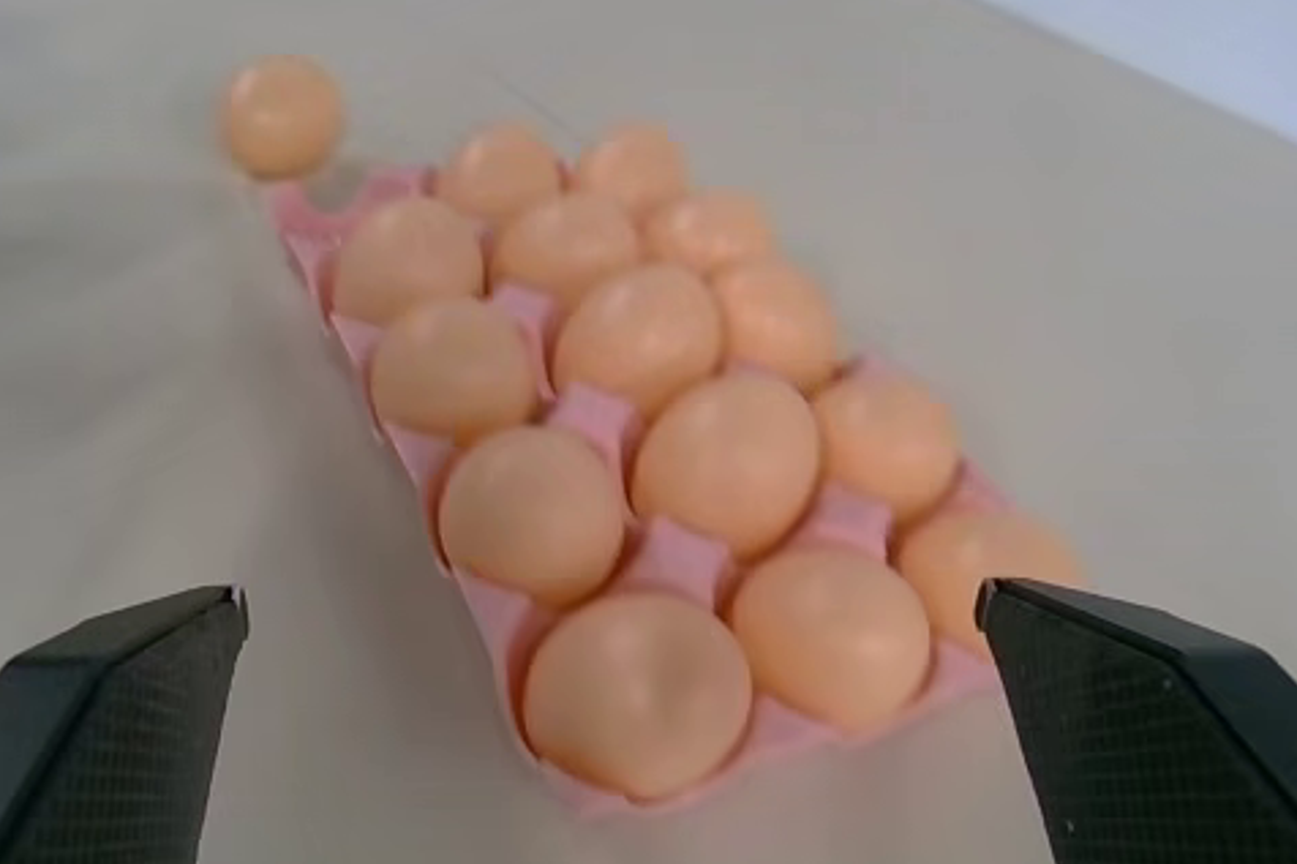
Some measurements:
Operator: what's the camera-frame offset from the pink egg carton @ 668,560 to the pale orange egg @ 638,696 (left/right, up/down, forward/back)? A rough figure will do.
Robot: left 1 cm; down 2 cm; back 3 cm
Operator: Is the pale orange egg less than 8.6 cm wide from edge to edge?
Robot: yep
